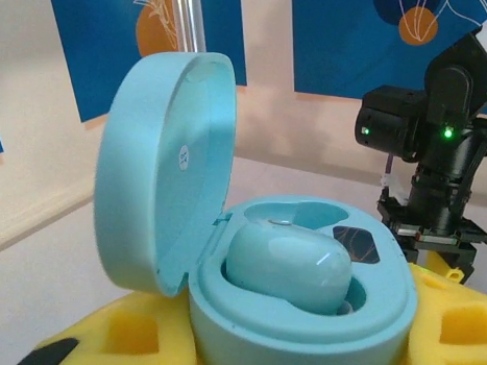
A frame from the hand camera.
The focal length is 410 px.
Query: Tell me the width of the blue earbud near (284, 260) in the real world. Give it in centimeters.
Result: 1.3cm
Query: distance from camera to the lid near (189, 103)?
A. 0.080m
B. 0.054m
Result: A.
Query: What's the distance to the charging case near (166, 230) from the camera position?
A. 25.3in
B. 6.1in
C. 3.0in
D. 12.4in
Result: C.
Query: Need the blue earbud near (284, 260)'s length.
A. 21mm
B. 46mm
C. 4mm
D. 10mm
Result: A.
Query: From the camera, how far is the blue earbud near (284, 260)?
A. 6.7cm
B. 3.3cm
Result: A.
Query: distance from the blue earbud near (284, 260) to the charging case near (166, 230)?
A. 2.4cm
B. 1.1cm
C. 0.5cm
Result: A.
